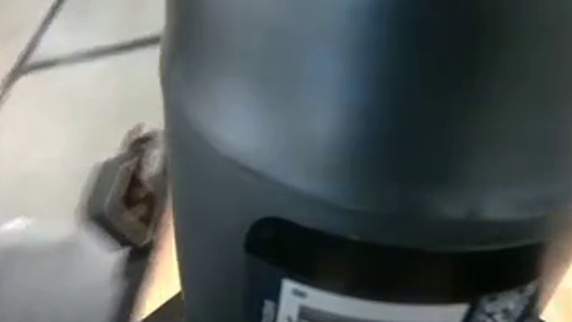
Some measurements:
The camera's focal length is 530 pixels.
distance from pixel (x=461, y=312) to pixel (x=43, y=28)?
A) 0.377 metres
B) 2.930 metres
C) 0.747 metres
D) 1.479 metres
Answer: B)
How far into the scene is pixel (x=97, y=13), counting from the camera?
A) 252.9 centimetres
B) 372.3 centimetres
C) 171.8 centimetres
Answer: A)
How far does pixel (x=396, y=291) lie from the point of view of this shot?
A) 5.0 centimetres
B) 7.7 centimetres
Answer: A)
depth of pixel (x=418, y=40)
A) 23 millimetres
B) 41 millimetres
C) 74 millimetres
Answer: B)
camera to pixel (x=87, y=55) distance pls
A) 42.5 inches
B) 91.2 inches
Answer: B)
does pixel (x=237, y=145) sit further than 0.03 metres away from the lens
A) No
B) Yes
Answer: B)
